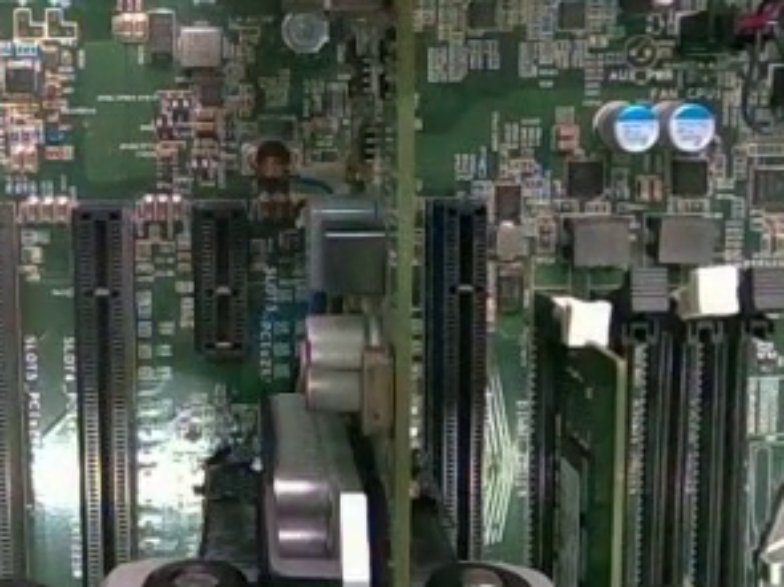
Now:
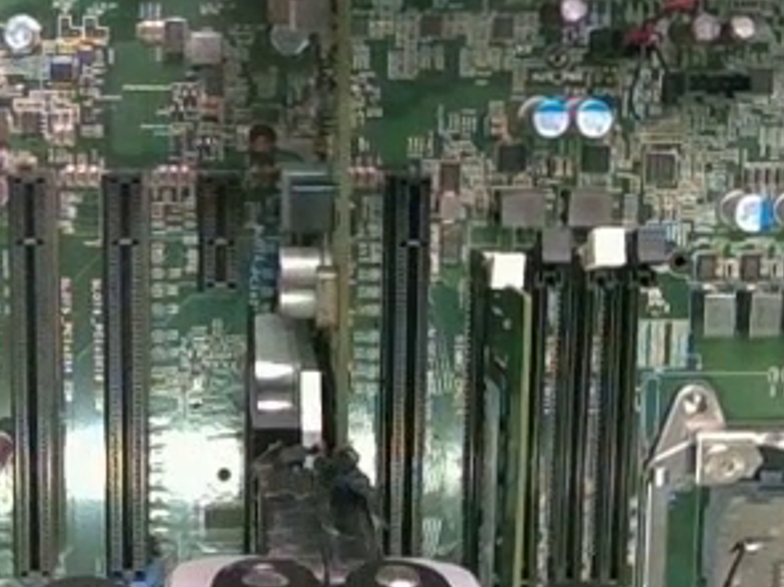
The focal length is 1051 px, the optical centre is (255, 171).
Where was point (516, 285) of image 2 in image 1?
[600, 342]
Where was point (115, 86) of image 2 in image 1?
[87, 96]
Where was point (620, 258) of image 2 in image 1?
[731, 306]
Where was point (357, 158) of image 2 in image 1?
[391, 181]
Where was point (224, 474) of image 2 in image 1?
hidden
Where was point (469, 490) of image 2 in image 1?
out of view
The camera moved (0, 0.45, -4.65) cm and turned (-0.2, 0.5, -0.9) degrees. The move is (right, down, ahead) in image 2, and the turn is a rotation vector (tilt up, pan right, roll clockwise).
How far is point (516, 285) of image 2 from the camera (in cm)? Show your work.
Match in image 1: (600, 342)
Lens distortion: small
Without the rotation = (600, 342) rotated by (0.2, -0.5, 0.9) degrees = (587, 343)
Disparity in x = 587 - 516 = 71 px
Pixels from centre = 587 - 255 = 332 px
Depth = (focal length · move right - pixels from centre · move ahead) / disparity = (1051 · 0 - 332 · (-4.65)) / 71 = (0 - (-1543.8)) / 71 = 1543.8 / 71 = 21.7 cm
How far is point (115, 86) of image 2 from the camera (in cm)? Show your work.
Match in image 1: (87, 96)
Lens distortion: small
Without the rotation = (87, 96) rotated by (0.2, -0.5, 0.9) degrees = (79, 89)
Disparity in x = 79 - 115 = -36 px
Pixels from centre = 79 - 255 = -176 px
Depth = (focal length · move right - pixels from centre · move ahead) / disparity = (1051 · 0 - (-176) · (-4.65)) / (-36) = (0 - 818.4) / (-36) = -818.4 / (-36) = 22.7 cm
